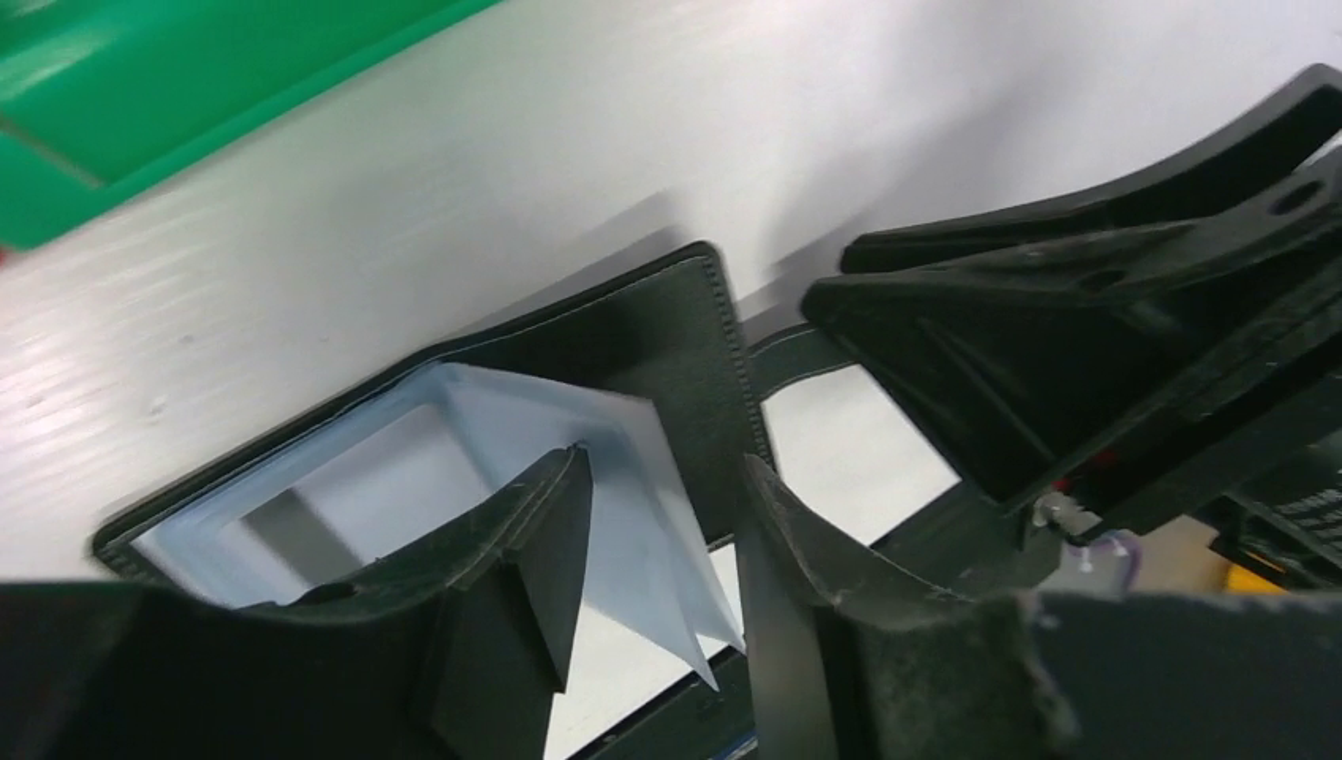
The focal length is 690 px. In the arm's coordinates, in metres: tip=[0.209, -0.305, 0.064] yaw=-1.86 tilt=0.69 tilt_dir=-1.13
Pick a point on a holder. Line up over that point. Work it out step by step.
Holder: at (671, 339)
Where the gripper would land: (658, 464)
Gap right in the image ≈ 0.026 m
Gap up in the image ≈ 0.010 m
Image right, in the arm's axes = (cos(yaw), sin(yaw)) = (cos(-1.86), sin(-1.86)) = (-0.285, -0.958)
Image up, in the arm's axes = (-sin(yaw), cos(yaw)) = (0.958, -0.285)
Move = gap right × image right + gap up × image up = 0.026 × (-0.285, -0.958) + 0.010 × (0.958, -0.285) = (0.002, -0.028) m
Target = tip + move = (0.209, -0.305) + (0.002, -0.028) = (0.211, -0.333) m
Distance to move = √(0.002² + (-0.028)²) = 0.028 m
Lined up before moving (within 0.02 m)? 0.028 ≥ 0.02, so no
